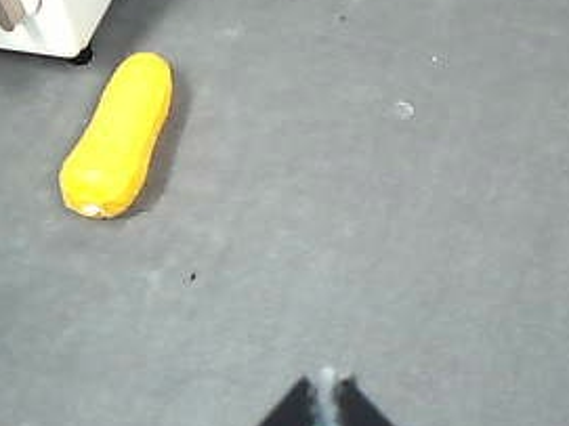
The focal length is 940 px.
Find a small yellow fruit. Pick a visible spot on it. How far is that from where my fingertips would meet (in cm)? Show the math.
Where the fingertips would meet: at (331, 399), depth ≈ 13.4 cm
Small yellow fruit: at (101, 177), depth ≈ 54.5 cm
Forward = object depth − fingertip depth = 54.5 − 13.4 = 41.1 cm
Right of the fingertips ≈ -13.2 cm
Down from the fingertips ≈ -4.9 cm
Distance = √(forward² + right² + down²) = √(41.1² + (-13.2)² + (-4.9)²) = 43.4 cm
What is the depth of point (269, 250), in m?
0.55
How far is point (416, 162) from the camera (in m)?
0.59
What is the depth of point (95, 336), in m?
0.52
